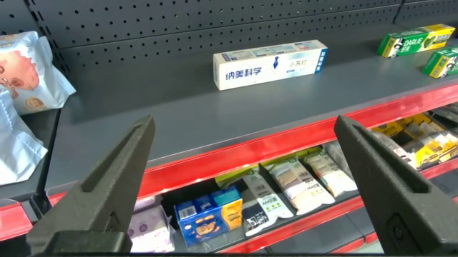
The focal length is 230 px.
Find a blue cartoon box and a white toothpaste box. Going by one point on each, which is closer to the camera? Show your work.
Blue cartoon box: at (209, 215), depth ≈ 56.6 cm
White toothpaste box: at (253, 66), depth ≈ 42.6 cm
Depths: 42.6 < 56.6
Closer to the camera: white toothpaste box
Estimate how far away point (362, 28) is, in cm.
67.4
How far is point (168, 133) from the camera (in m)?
0.354
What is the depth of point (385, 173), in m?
0.089
